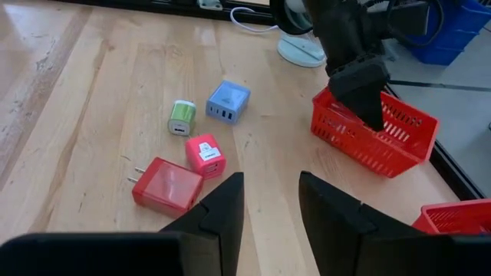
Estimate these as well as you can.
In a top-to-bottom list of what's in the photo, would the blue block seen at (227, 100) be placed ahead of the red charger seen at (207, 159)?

yes

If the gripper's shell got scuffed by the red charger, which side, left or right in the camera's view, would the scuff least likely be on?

right

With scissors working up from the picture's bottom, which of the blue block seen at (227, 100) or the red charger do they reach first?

the red charger

